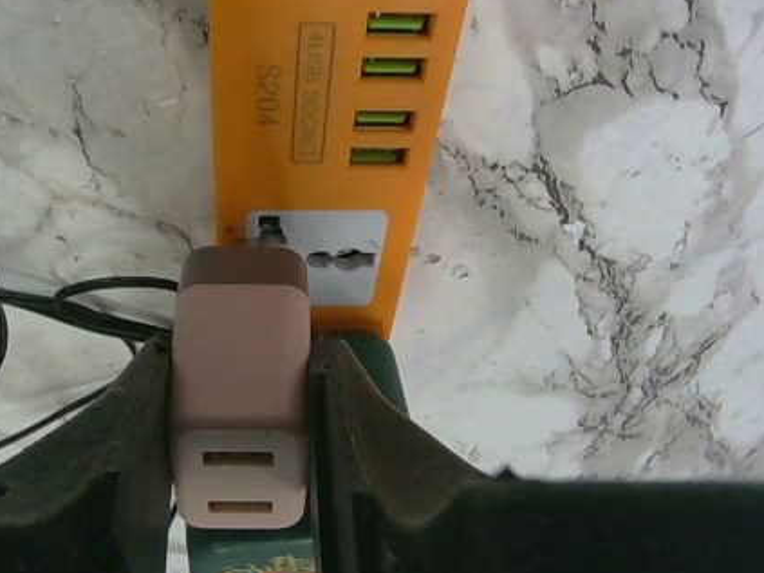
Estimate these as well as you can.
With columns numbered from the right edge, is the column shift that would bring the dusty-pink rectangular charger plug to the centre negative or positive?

negative

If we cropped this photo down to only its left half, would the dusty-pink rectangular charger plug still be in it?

yes

